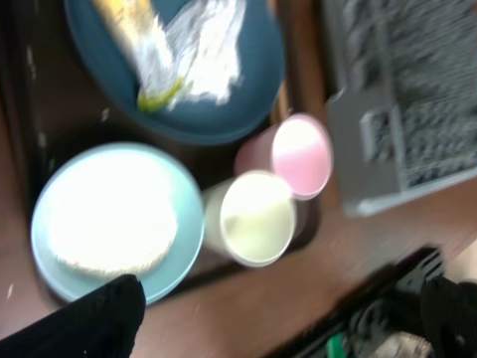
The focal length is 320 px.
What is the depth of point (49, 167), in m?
0.248
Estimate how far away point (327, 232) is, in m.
0.443
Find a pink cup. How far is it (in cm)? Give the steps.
Pixel: (289, 150)
Opposite edges: (255, 137), (331, 168)
Span in pixels = √((331 - 255)² + (168 - 137)²) = 82 px
Real span ≈ 8.3 cm
Depth = focal length × real span / span in pixels = 320 × 8.3 / 82 = 32.4 cm
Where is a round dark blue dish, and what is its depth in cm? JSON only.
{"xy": [205, 123], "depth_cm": 32.3}
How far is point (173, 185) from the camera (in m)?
0.286
